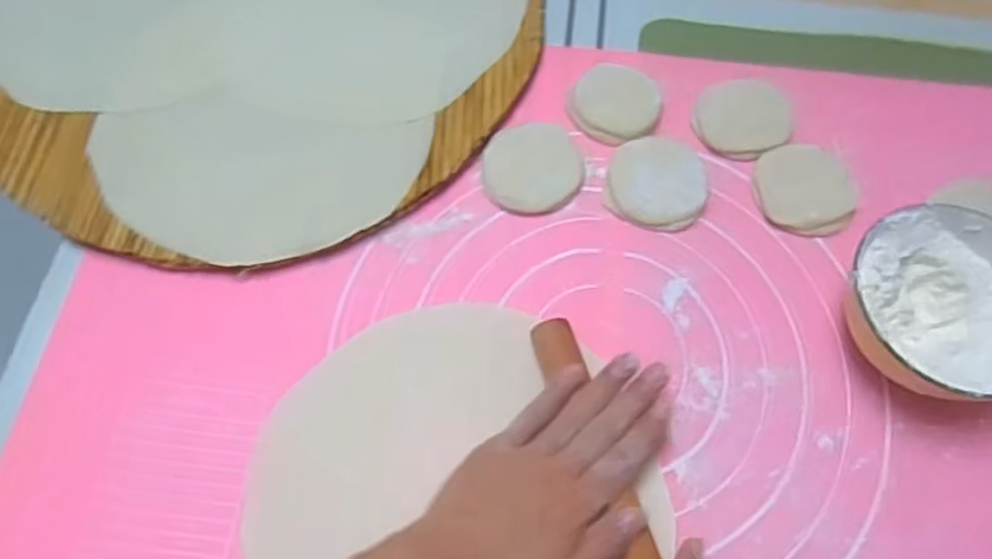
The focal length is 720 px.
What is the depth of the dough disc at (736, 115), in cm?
52.6
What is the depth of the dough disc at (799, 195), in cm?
50.1
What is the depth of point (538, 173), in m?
0.499
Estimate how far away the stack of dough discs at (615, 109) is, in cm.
52.9
